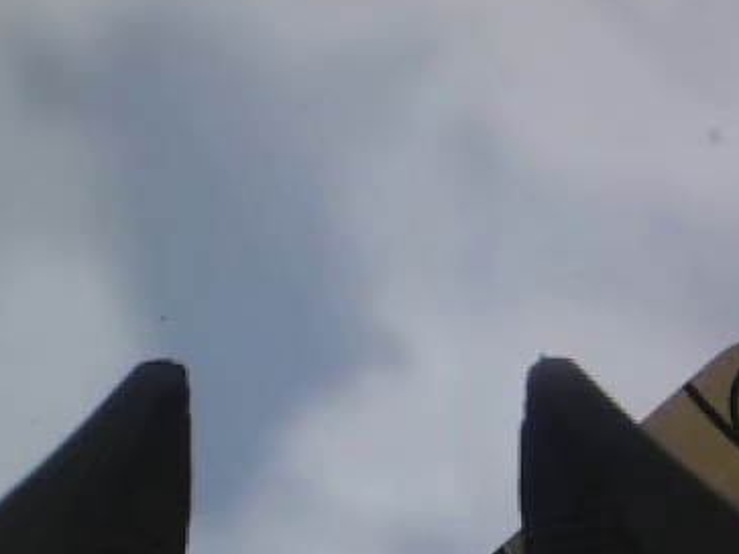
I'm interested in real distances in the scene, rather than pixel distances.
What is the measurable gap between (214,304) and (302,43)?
0.105 m

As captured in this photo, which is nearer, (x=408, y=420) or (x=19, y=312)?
(x=19, y=312)

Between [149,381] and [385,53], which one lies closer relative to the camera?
[149,381]

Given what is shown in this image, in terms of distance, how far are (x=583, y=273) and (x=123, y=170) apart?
18.3 cm

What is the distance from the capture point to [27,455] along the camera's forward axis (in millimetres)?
314

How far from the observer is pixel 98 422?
0.335 feet

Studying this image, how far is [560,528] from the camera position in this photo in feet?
0.349

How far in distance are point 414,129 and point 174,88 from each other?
0.308 ft

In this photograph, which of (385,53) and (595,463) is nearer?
(595,463)

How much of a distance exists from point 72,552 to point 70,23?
11.56 inches

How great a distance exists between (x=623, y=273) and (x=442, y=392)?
9.5cm

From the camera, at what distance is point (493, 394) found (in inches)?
14.85

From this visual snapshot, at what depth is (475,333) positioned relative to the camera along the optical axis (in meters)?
0.379

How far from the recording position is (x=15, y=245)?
1.056 ft

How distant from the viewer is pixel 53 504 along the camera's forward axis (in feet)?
0.287

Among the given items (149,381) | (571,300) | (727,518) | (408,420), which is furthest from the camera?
(571,300)

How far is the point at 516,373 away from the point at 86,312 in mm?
159

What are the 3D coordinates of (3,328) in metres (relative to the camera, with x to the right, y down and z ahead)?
(-0.115, 0.016, 0.317)

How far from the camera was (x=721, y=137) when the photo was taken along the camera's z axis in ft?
1.444

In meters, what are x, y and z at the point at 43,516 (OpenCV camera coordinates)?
(-0.027, 0.020, 0.086)

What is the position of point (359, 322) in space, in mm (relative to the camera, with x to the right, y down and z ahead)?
(-4, 16, 362)

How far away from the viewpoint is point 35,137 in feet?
1.082

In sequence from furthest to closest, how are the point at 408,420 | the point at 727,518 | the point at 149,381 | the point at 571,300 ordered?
the point at 571,300, the point at 408,420, the point at 149,381, the point at 727,518
